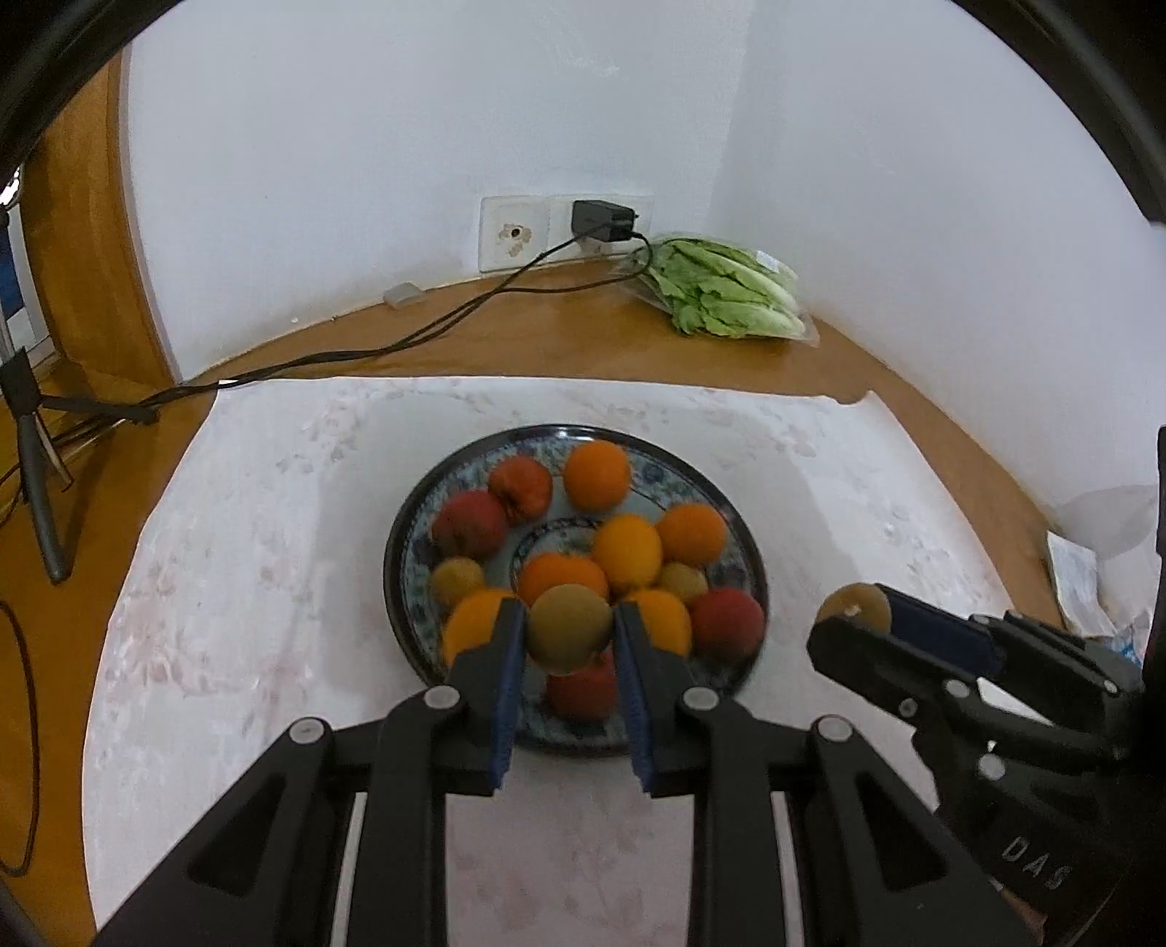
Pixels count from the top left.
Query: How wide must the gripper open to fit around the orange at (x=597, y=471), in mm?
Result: Around 33 millimetres across.
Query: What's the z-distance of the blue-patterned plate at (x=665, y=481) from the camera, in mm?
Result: I'd say 242 millimetres.
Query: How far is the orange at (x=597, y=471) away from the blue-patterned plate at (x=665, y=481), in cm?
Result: Close to 5.2 centimetres.
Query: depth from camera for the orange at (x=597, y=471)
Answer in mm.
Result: Roughly 209 millimetres from the viewpoint.
